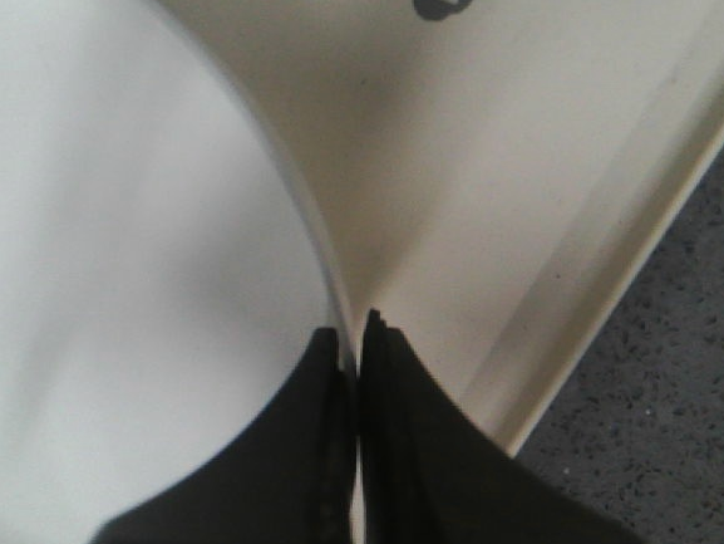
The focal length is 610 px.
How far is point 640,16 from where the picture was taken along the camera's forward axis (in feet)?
0.54

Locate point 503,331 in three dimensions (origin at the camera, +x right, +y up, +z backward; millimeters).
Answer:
(42, -17, -183)

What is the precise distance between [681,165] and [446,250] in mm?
67

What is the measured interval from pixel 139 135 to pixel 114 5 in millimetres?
37

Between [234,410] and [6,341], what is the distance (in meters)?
0.08

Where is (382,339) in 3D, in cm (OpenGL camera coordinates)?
(0.4, -1.3, -11.6)

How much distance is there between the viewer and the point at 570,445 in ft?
0.61

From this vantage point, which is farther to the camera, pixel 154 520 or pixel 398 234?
pixel 398 234

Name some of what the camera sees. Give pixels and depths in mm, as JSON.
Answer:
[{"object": "tray", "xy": [511, 162], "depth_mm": 174}, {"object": "plate", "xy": [98, 275], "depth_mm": 192}]

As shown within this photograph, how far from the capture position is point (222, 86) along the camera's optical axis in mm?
179

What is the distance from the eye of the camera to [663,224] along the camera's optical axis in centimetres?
16.9

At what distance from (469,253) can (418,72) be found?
0.177 feet

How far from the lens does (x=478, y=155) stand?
0.17 metres

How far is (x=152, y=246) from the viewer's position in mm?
188

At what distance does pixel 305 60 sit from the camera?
17.5 cm

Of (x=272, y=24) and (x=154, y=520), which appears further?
(x=272, y=24)

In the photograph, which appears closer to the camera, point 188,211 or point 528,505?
point 528,505

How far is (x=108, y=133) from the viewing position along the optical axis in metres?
0.18
